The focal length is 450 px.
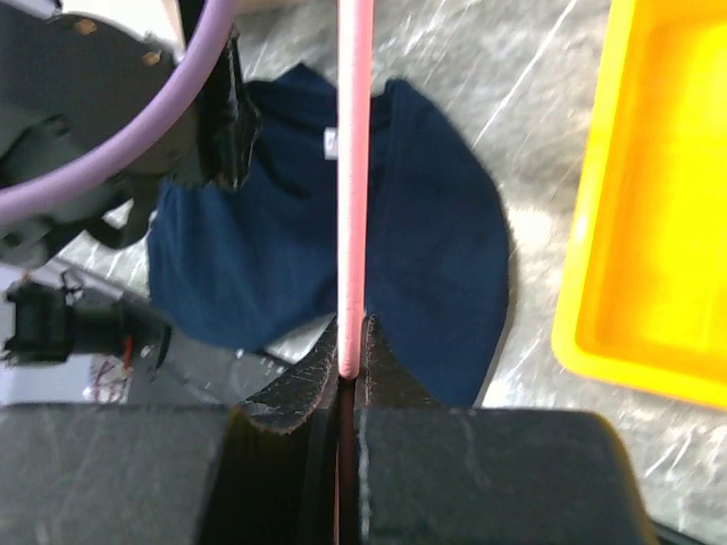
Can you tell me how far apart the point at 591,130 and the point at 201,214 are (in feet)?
0.98

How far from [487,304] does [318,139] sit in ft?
0.65

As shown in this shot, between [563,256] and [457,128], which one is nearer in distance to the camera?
[563,256]

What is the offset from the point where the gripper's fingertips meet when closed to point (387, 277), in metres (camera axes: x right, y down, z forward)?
(0.016, -0.013, 0.177)

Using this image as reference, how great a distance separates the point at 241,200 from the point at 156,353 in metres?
0.26

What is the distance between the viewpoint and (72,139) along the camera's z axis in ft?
0.43

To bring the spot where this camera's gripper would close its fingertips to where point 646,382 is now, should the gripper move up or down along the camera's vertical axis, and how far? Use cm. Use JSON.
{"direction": "down", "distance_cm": 4.0}

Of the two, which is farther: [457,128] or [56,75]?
[457,128]

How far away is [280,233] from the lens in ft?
1.18

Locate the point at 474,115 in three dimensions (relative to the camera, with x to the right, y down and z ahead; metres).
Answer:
(0.082, -0.125, 0.359)

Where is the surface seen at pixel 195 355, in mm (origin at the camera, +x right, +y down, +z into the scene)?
(-197, 95, 494)

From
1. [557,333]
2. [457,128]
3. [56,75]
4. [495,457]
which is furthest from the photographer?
[457,128]

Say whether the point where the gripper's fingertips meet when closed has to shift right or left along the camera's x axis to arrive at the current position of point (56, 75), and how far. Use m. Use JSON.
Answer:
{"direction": "left", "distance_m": 0.087}

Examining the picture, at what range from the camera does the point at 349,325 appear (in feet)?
0.31

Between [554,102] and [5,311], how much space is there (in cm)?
54.0

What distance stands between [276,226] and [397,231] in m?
0.10

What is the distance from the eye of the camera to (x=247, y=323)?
1.278 feet

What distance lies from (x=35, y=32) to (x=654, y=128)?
0.33 metres

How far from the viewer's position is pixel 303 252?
0.34m

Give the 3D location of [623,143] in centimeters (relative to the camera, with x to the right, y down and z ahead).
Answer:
(15.6, -7.9, 27.5)

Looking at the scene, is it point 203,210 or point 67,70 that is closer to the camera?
point 67,70

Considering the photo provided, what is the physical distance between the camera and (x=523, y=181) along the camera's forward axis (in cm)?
33.3

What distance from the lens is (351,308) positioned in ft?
0.30

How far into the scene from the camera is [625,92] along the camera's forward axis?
10.30 inches

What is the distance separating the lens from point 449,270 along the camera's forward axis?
1.056 feet

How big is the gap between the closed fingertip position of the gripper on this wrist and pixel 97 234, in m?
0.14

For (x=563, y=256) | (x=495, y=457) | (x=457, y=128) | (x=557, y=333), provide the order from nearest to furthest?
1. (x=495, y=457)
2. (x=557, y=333)
3. (x=563, y=256)
4. (x=457, y=128)
